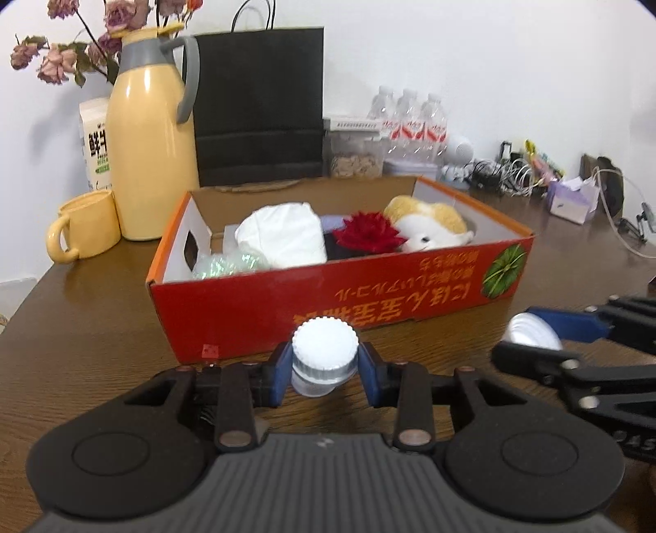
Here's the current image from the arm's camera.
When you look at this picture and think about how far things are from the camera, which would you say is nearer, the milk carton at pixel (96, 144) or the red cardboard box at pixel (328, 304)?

Of the milk carton at pixel (96, 144) and the red cardboard box at pixel (328, 304), the one in front from the camera's view is the red cardboard box.

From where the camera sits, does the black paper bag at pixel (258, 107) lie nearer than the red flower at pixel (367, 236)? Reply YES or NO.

NO

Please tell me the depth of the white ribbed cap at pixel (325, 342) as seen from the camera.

The z-distance from the camera to the white ribbed cap at pixel (325, 342) is 143 mm.

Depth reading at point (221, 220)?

The camera is separated from point (221, 220) by 380 mm.

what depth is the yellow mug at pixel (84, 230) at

The yellow mug at pixel (84, 230) has a depth from the camera of 327 mm.

